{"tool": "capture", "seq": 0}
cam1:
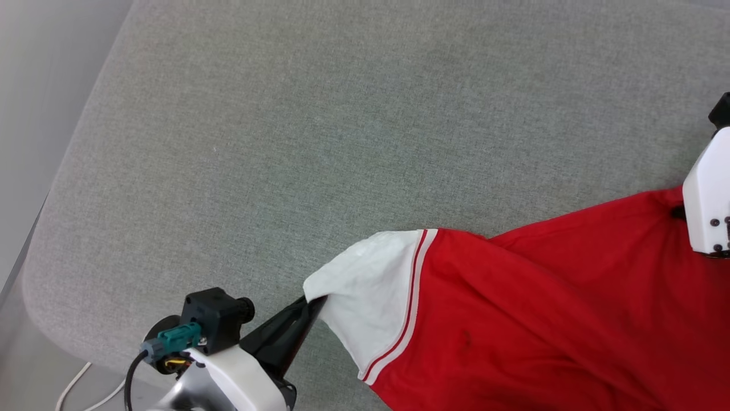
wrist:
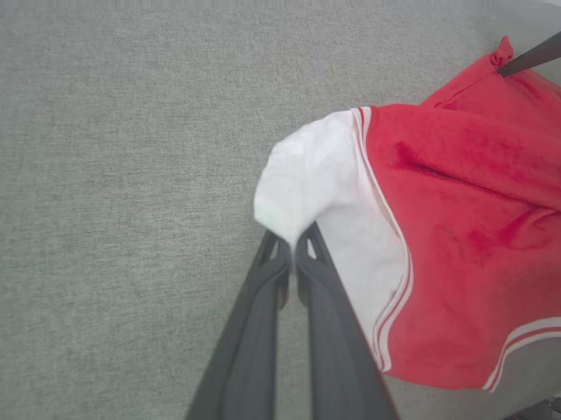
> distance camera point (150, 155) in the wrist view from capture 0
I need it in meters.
0.181 m
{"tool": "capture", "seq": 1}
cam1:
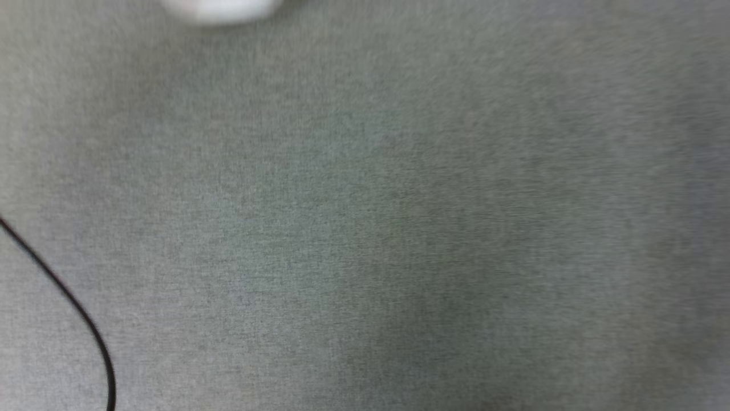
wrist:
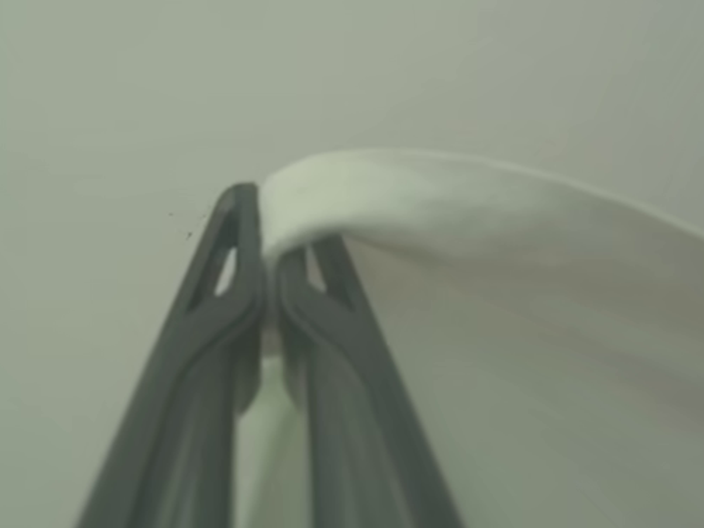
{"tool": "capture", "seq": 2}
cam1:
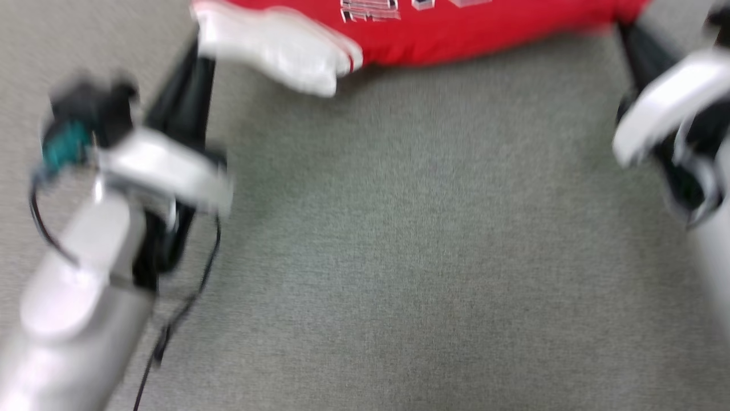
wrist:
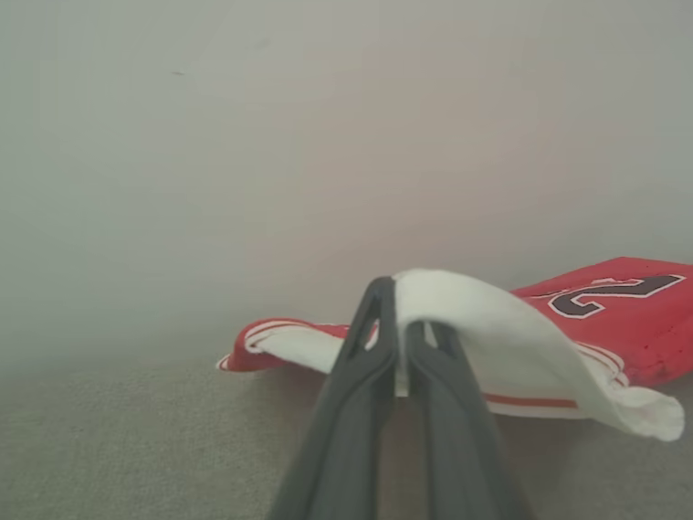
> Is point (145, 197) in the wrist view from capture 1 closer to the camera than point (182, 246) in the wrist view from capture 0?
No
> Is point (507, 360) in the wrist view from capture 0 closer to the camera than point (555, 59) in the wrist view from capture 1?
Yes
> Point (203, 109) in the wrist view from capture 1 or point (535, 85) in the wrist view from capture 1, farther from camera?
Point (535, 85) in the wrist view from capture 1
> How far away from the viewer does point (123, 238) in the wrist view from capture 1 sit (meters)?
0.351 m
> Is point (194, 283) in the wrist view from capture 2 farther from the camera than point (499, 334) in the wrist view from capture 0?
Yes
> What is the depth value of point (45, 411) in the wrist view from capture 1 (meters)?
0.369 m
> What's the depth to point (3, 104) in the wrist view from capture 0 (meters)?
0.180 m
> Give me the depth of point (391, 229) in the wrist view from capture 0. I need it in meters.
0.181 m
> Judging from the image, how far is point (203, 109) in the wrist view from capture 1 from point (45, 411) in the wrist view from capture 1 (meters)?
0.181 m
